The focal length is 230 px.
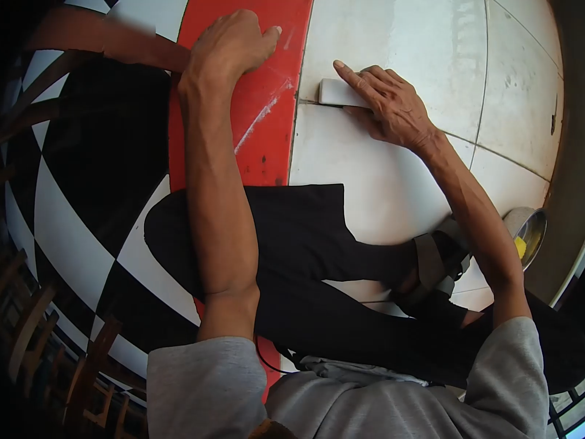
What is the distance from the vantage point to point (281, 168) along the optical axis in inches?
13.08

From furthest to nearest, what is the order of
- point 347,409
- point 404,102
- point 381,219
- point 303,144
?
1. point 381,219
2. point 303,144
3. point 404,102
4. point 347,409

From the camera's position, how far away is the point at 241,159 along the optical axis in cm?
32.3

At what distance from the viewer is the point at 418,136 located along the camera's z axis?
251 mm

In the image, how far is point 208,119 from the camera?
0.160 meters

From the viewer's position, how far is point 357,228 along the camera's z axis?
1.221ft

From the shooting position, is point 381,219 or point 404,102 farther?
point 381,219

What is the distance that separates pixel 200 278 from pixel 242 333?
3.08 inches

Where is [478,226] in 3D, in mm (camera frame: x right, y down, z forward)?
(248, 8, 227)

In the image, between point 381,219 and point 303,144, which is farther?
point 381,219

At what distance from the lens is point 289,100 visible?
0.286 metres

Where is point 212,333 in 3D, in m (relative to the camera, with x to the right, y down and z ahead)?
(-0.085, 0.113, 0.199)

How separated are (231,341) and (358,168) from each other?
0.299 meters

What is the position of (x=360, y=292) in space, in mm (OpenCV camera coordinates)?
(144, 157, 451)

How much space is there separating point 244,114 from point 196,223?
17.7cm

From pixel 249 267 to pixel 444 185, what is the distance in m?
0.278

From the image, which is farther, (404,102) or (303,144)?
(303,144)

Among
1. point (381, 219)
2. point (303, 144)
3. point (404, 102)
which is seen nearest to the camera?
point (404, 102)

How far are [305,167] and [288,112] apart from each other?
0.092m

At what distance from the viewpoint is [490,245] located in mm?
215

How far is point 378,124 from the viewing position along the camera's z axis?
272mm

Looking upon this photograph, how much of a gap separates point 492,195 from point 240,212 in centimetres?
51.3

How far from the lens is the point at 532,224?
0.351m
